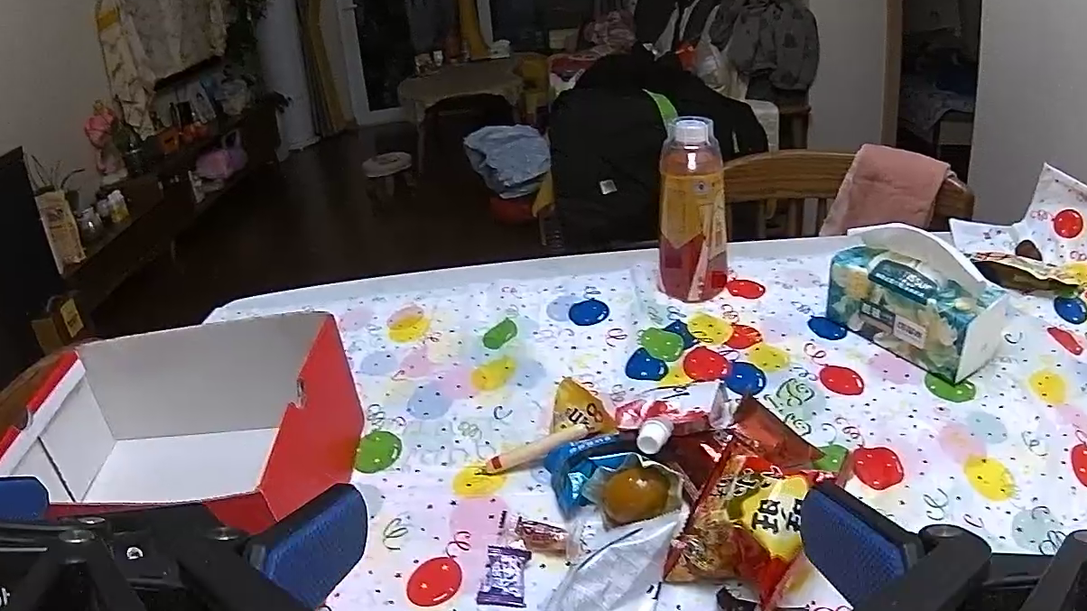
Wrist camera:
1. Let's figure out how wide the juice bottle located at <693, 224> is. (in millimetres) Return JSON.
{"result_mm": 67}
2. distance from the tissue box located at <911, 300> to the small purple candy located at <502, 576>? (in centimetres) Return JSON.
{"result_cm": 40.4}
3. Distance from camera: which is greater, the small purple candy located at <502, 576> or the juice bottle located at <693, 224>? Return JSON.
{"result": "juice bottle"}
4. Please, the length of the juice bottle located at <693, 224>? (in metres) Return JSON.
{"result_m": 0.189}
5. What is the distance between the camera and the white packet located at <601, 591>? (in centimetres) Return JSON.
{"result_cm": 36.6}
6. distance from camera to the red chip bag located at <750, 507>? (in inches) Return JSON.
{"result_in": 14.2}
